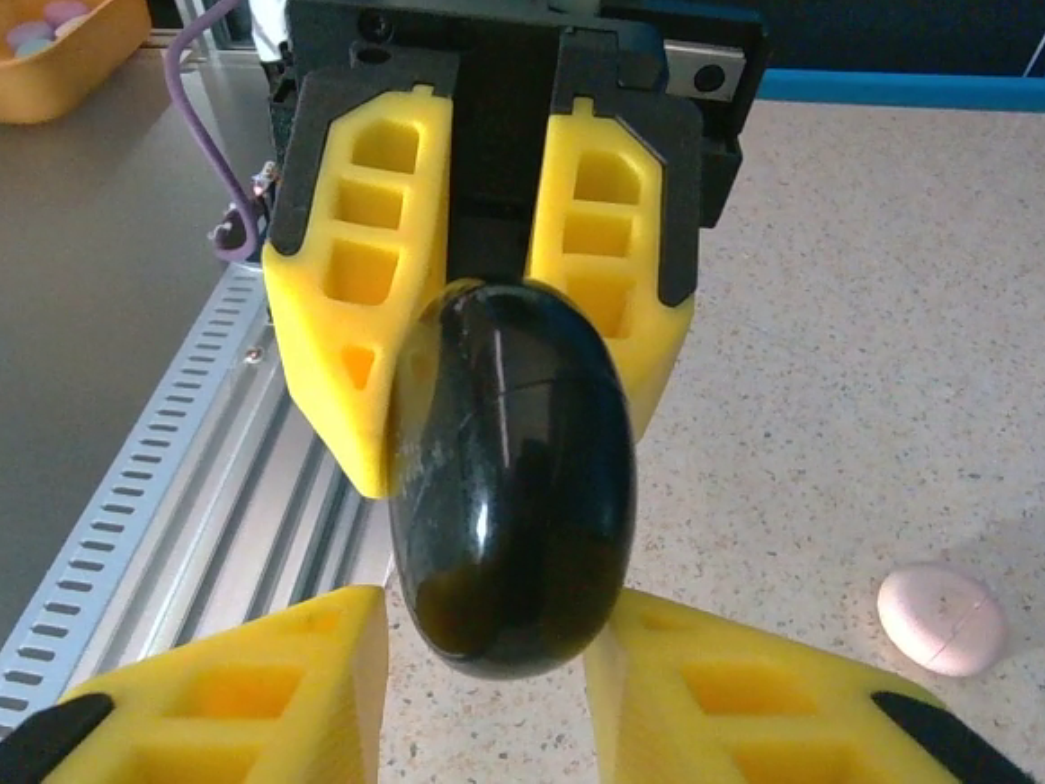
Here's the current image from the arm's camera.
Checking the yellow bin against the case, the farther from the camera turns out to be the yellow bin.
The direct distance between the yellow bin @ (22, 29) and the case @ (515, 461) works out to 912 mm.
End to end, the case spans about 43 mm.
